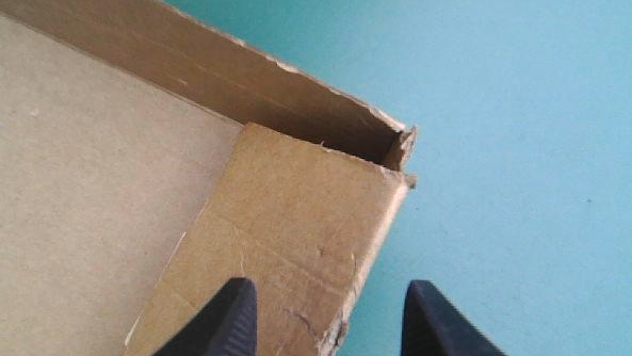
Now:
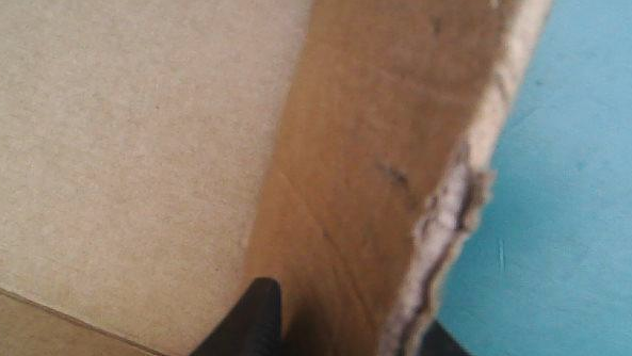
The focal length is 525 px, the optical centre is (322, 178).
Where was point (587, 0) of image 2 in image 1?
[418, 231]
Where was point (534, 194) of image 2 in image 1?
[382, 341]
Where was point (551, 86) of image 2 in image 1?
[396, 276]
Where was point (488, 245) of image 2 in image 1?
out of view
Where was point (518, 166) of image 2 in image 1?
[374, 322]
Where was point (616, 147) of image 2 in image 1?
hidden
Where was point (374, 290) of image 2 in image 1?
out of view
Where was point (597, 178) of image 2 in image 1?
hidden
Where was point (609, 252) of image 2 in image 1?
out of view
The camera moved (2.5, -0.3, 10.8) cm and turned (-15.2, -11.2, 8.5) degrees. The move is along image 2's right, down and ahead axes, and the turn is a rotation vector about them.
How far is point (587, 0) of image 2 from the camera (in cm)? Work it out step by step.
Match in image 1: (418, 231)
Lens distortion: small
Without the rotation = (418, 231) rotated by (15.2, 11.2, -8.5) degrees = (528, 66)
Disparity in y = 66 − 0 = 66 px
Pixels from centre = 66 − 178 = -112 px
Depth = (focal length × move down − pixels from centre × move ahead) / disparity = (525 × (-0.3) − (-112) × 10.8) / 66 = (-157.5 − (-1209.6)) / 66 = 1052.1 / 66 = 15.9 cm
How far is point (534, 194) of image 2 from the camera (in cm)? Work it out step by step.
Match in image 1: (382, 341)
Lens distortion: small
Without the rotation = (382, 341) rotated by (15.2, 11.2, -8.5) degrees = (499, 183)
Disparity in x = 499 − 534 = -35 px
Pixels from centre = 499 − 322 = 177 px
Depth = (focal length × move right − pixels from centre × move ahead) / disparity = (525 × 2.5 − 177 × 10.8) / (-35) = (1312.5 − 1911.6) / (-35) = -599.1 / (-35) = 17.1 cm
